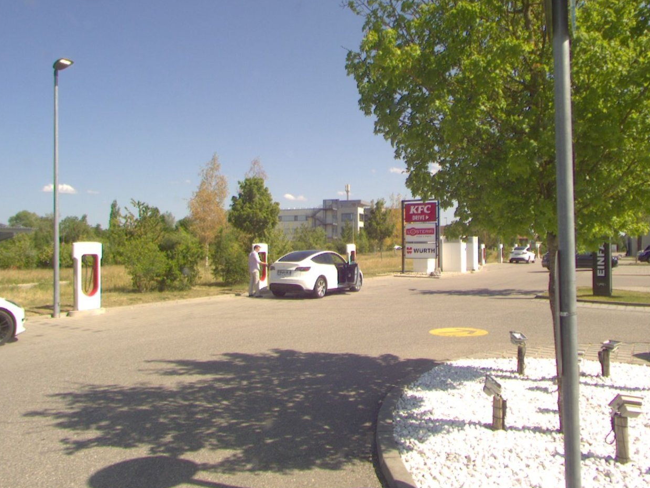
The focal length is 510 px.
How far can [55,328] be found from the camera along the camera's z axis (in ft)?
37.3

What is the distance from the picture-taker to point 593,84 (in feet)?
9.67

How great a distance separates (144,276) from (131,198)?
27935 mm

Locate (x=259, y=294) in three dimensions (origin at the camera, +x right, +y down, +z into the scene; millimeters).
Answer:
(-2307, 1716, 18387)

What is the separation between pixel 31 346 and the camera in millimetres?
9183

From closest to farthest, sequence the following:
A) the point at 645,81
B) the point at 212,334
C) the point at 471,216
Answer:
the point at 645,81
the point at 471,216
the point at 212,334

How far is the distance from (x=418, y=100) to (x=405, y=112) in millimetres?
258

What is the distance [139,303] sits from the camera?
15.4 meters

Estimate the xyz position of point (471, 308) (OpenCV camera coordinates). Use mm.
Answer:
(3798, 1603, 13161)

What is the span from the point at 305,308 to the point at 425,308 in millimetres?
3379

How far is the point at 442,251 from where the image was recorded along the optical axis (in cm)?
3303

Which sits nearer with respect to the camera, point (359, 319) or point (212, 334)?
point (212, 334)

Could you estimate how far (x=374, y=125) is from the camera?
11.7ft

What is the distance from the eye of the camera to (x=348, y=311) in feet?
44.4

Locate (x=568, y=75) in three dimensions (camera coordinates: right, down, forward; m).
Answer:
(1.17, -0.78, 2.43)

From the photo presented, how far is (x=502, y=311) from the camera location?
12373 mm

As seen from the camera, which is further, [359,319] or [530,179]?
[359,319]

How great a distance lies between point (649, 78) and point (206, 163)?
42434 mm

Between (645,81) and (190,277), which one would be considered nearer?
(645,81)

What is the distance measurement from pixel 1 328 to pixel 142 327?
260 cm

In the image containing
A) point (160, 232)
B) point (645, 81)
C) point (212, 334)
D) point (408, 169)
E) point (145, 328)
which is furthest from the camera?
point (160, 232)

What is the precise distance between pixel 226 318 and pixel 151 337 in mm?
2958

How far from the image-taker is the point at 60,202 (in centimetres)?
1317
